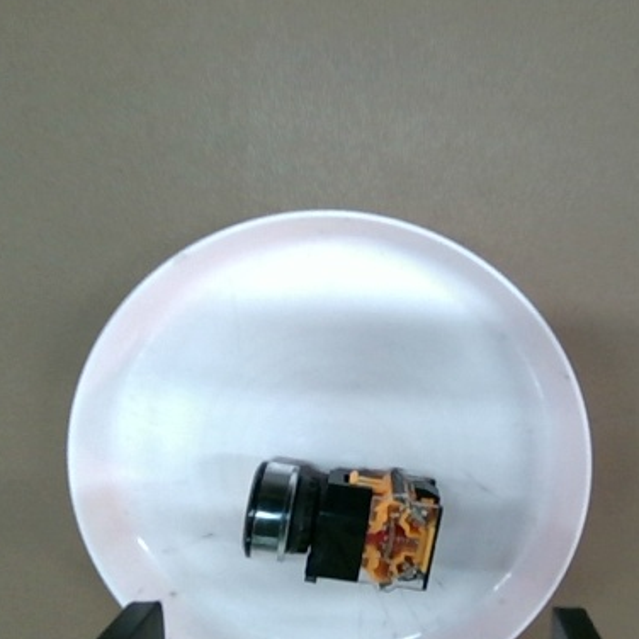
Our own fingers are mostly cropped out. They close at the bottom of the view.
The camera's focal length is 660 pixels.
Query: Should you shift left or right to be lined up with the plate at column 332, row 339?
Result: Left, no doubt.
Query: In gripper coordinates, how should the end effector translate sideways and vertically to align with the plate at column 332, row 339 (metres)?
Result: Move 0.016 metres to the left and 0.067 metres up.
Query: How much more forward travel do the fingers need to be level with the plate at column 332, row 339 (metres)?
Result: Still 0.084 metres.
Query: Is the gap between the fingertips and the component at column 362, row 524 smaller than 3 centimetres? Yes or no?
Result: no
